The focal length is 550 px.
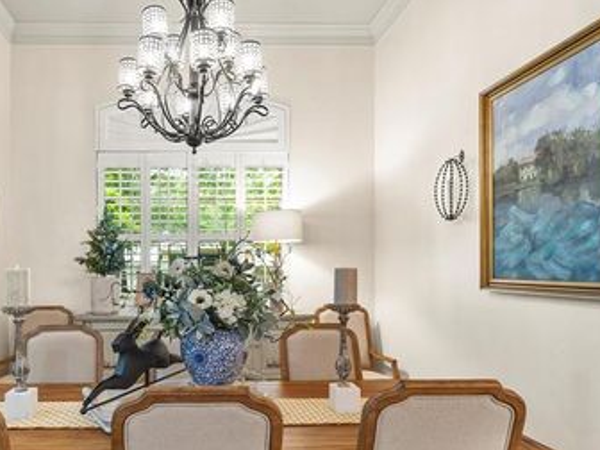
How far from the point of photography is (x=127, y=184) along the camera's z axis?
4.35m

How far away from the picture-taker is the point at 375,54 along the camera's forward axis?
4.82 m

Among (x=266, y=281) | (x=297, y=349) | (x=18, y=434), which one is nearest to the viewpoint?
(x=18, y=434)

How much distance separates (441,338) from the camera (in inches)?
139

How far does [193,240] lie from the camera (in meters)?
4.42

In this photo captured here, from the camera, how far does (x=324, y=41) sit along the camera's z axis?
186 inches

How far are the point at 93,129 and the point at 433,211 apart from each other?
8.76ft

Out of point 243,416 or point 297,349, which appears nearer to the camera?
point 243,416

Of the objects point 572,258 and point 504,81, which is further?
point 504,81

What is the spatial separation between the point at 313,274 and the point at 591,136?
256cm

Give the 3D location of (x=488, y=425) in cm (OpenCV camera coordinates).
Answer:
(47, 53, 149)

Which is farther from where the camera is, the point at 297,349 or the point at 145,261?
the point at 145,261

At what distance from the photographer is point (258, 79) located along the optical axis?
2843 millimetres

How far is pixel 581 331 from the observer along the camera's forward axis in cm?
239

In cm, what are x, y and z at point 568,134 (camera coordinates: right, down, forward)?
(106, -35, 249)

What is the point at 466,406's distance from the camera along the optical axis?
57.5 inches

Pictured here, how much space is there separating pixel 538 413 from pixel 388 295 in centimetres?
187

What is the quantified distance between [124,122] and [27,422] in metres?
3.10

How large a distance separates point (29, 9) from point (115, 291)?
2.24 metres

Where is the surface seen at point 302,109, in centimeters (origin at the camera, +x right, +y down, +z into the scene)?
(-1, -94, 470)

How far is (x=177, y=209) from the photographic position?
4409 mm

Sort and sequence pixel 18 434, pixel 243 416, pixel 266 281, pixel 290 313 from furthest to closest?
pixel 290 313 → pixel 266 281 → pixel 18 434 → pixel 243 416

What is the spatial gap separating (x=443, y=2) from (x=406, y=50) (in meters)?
0.58
